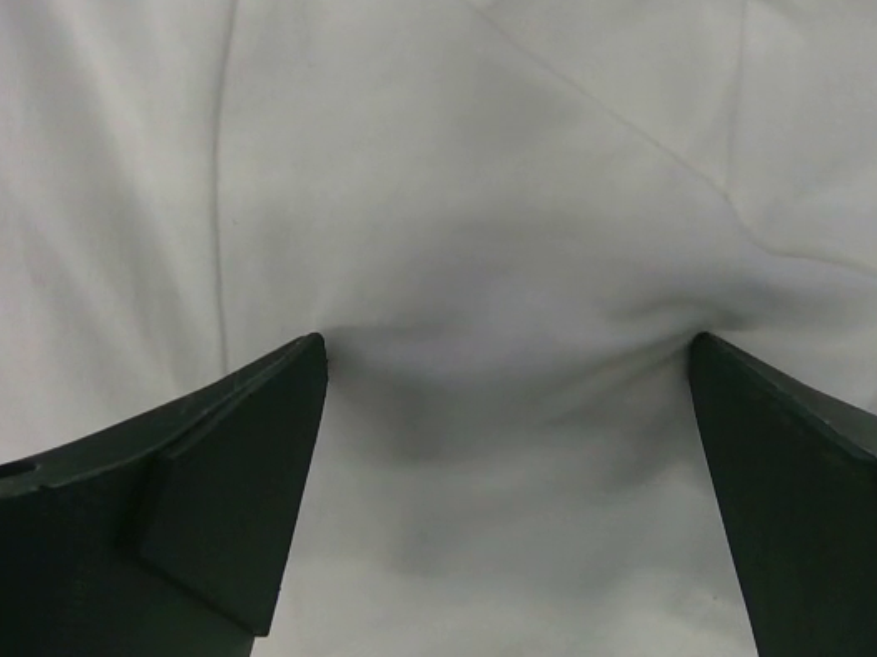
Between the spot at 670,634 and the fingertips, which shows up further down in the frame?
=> In the frame, the spot at 670,634 appears further down.
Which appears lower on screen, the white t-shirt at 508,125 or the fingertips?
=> In the photo, the fingertips appear lower than the white t-shirt at 508,125.
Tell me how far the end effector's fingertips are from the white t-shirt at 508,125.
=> 5.0 cm in a straight line.
